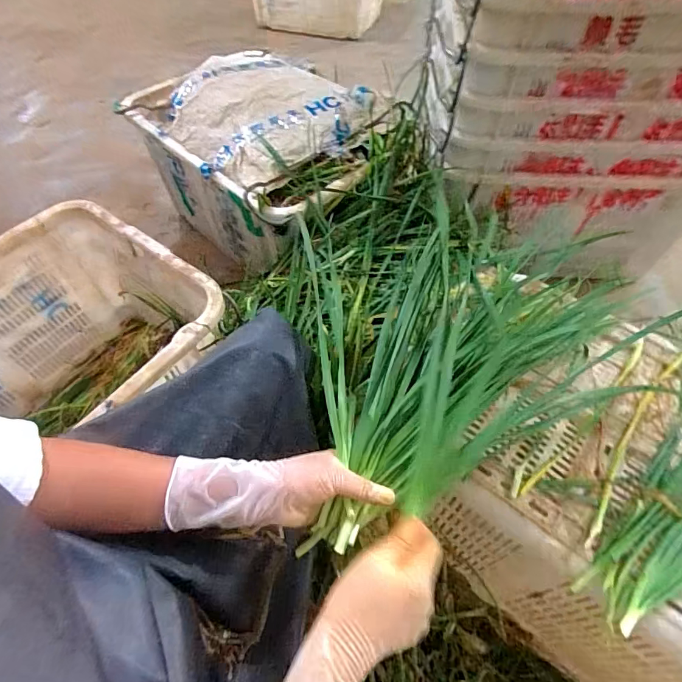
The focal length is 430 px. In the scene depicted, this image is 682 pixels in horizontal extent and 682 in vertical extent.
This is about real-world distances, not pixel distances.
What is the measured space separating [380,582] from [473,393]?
0.213m

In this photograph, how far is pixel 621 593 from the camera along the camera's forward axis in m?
0.481

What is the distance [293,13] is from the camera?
172.2 cm

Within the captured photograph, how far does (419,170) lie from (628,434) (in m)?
0.583

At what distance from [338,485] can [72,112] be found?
164.7 cm

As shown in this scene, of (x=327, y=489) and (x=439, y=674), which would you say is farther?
(x=439, y=674)

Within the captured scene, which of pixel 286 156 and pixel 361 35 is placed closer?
pixel 286 156

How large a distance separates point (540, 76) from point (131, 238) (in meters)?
0.766

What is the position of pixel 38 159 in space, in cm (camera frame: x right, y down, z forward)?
(-96.7, -57.9, 128.8)

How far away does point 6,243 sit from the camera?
2.401 ft

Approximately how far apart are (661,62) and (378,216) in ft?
1.675

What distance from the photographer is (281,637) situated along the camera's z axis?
44.0 cm

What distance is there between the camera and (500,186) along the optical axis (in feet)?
2.917

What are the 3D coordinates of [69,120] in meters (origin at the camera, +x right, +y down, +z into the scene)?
(-0.928, -0.754, 1.378)

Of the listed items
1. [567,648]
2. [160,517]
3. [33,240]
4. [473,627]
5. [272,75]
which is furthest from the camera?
[272,75]

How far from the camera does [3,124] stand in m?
1.394

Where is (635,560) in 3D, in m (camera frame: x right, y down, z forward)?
(0.323, 0.240, 0.495)

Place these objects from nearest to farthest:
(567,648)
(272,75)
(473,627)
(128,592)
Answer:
(128,592)
(567,648)
(473,627)
(272,75)

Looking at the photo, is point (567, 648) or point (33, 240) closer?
point (567, 648)

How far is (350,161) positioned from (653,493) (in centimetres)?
73.8

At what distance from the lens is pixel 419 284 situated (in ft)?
1.776

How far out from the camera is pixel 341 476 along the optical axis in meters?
0.410

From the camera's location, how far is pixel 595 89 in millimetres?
728
